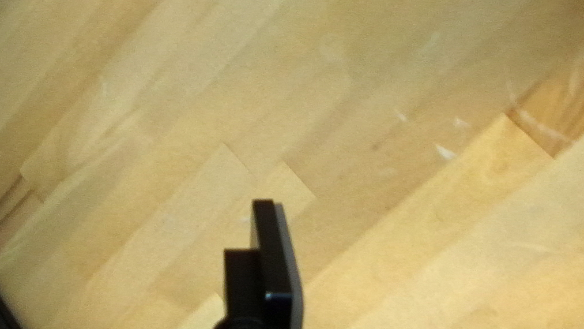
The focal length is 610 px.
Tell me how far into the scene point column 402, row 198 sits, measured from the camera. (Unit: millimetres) 293
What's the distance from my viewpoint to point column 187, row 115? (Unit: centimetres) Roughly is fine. 33
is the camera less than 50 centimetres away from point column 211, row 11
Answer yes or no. Yes
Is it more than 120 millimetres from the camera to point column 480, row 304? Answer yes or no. Yes
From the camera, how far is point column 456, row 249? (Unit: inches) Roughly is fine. 11
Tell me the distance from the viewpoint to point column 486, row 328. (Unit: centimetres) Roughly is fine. 28
